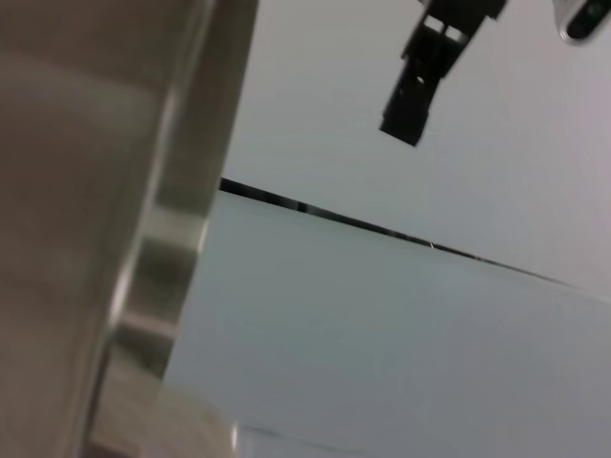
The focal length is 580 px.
### How far is the spot at pixel (439, 202) from where the picture was taken? In centimetres, please. Return JSON.
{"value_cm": 82}

### The spot at pixel (447, 176): less than 30 centimetres from camera? Return JSON.
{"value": false}

### I want to know how far the spot at pixel (479, 87) is from the camera. In centimetres, please. Return JSON.
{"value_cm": 73}

